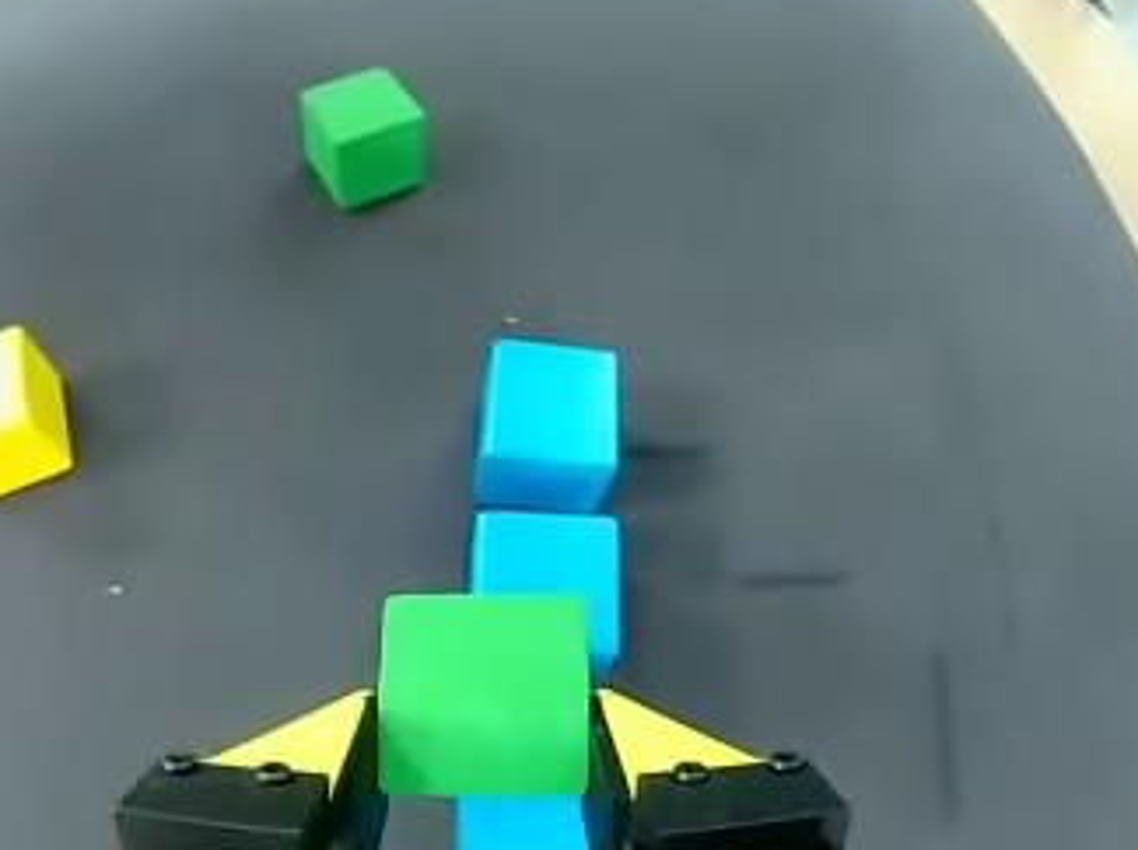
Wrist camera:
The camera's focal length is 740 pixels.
**To reach the small green cube at 481,690 in this image, which way should the blue cubes go vertically?**
Down

**Is the small green cube at 481,690 narrower than 0.53 inches or not? Write 1 for yes and 0 for no.**
0

**Against the small green cube at 481,690, is the blue cubes nearer to or farther from the camera? Reply closer or farther.**
Farther

